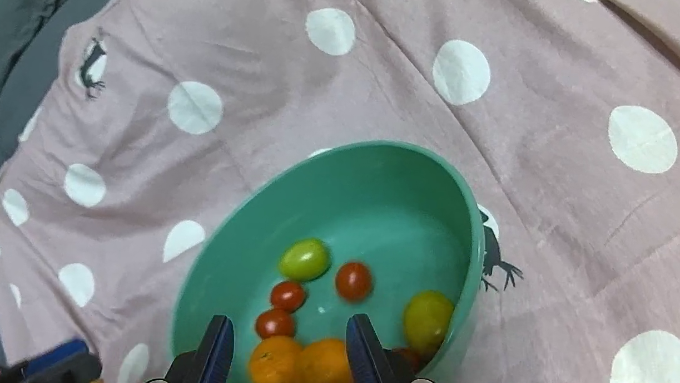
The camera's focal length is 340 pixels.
Were the wrist camera rolled upside down about its lens axis, would the green fruit seen at (428, 311) show up to the left or right of the yellow-green tomato seen at (304, 261)?

Left

To pass between the green fruit seen at (428, 311) and the yellow-green tomato seen at (304, 261) without going around either, which side of the yellow-green tomato seen at (304, 261) should the fingers skim past, left or right?

Right

